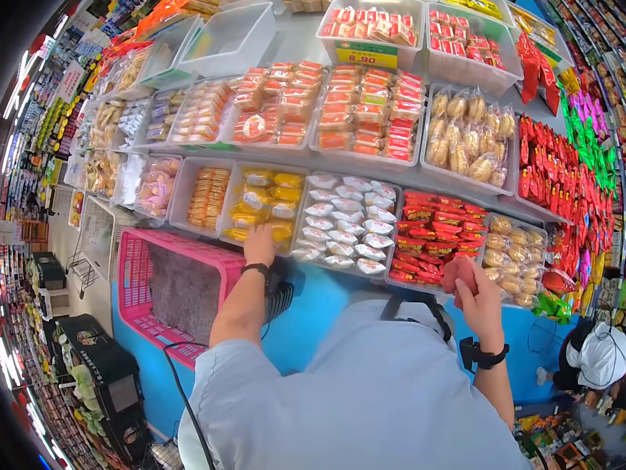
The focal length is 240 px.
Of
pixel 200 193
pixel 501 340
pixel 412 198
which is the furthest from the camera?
pixel 200 193

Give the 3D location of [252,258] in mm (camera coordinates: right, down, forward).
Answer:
(-170, 65, 657)

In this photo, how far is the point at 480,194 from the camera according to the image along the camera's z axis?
63.5 centimetres

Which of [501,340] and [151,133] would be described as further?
[151,133]

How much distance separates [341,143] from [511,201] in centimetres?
61.4

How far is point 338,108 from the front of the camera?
58.9cm

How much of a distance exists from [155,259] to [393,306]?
101.1 cm

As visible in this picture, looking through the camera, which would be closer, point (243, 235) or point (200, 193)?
point (243, 235)

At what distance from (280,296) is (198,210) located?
0.542 meters

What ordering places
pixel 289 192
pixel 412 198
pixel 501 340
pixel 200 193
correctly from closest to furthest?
pixel 501 340
pixel 412 198
pixel 289 192
pixel 200 193

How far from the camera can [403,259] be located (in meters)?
0.738

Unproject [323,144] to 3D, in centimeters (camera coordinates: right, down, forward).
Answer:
(2.6, -23.7, 60.2)

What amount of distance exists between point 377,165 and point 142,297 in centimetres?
115.4

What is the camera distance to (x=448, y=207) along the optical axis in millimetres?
633

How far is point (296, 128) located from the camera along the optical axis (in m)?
0.657

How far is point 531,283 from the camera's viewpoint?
552 mm

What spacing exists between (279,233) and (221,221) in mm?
238

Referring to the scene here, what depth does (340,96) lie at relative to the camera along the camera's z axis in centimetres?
58.4

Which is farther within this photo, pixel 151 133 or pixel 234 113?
pixel 151 133

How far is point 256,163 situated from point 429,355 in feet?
2.602

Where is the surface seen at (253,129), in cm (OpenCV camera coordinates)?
(-18.5, -31.7, 67.0)

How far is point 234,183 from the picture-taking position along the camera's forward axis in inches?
32.99

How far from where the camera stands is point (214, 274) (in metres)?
0.863
